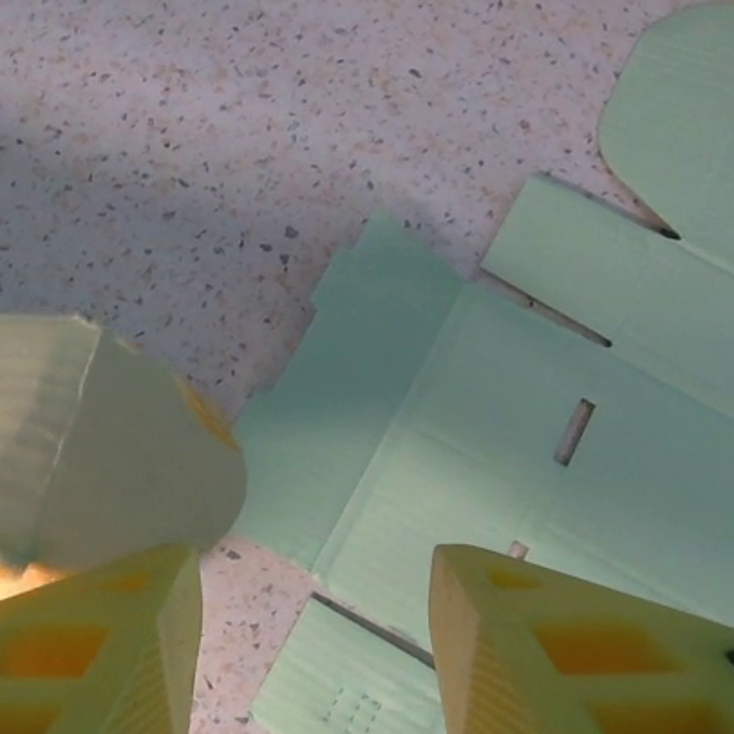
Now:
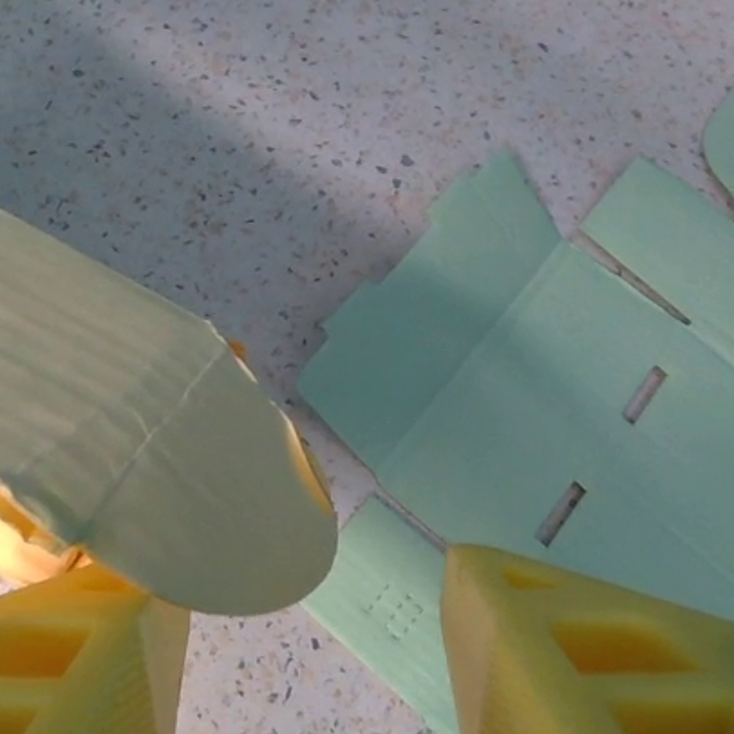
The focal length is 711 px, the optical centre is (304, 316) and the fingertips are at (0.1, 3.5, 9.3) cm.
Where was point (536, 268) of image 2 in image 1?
[441, 320]
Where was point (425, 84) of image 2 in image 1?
[297, 143]
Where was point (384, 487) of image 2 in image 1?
[323, 586]
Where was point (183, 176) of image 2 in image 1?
[64, 300]
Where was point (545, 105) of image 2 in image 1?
[426, 138]
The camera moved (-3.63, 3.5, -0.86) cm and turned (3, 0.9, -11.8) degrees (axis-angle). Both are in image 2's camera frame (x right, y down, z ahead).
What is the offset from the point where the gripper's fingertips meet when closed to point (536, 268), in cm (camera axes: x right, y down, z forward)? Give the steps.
Same point in image 1: (441, 320)
Lens distortion: small
Corrected for the turn = (441, 320) rotated by (-3, -0.9, 11.8) degrees = (422, 384)
Shift in y = 384 - 268 = 116 px
Pixels from centre = 384 - 316 = 68 px
Depth = (focal length · move down - pixels from centre · move ahead) / shift = (711 · 3.5 - 68 · (-0.86)) / 116 = (2488.5 - (-58.48)) / 116 = 2546.98 / 116 = 22.0 cm
Right of the camera = (x - centre x) · depth / focal length = (536 - 304) · 22.0 / 711 = 7.2 cm
Down from the camera = (y - centre y) · depth / focal length = (268 - 316) · 22.0 / 711 = -1.5 cm
From the fingertips = (right, down, depth) - fingertips = (7.2, -1.5, 22.0) - (0.1, 3.5, 9.3) = (7.1, -5.0, 12.7) cm
Is that point where the fingertips would close? no
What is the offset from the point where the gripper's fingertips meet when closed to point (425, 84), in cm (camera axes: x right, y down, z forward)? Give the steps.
Same point in image 1: (297, 143)
Lens distortion: small
Corrected for the turn = (297, 143) rotated by (-3, -0.9, 11.8) degrees = (317, 183)
Shift in x = 317 - 425 = -108 px
Pixels from centre = 317 - 304 = 13 px
Depth = (focal length · move right - pixels from centre · move ahead) / shift = (711 · (-3.63) - 13 · (-0.86)) / (-108) = (-2580.93 - (-11.18)) / (-108) = -2569.75 / (-108) = 23.8 cm
Right of the camera = (x - centre x) · depth / focal length = (425 - 304) · 23.8 / 711 = 4.1 cm
Down from the camera = (y - centre y) · depth / focal length = (84 - 316) · 23.8 / 711 = -7.8 cm
From the fingertips = (right, down, depth) - fingertips = (4.1, -7.8, 23.8) - (0.1, 3.5, 9.3) = (4.0, -11.3, 14.5) cm
Is that point where the fingertips would close? no
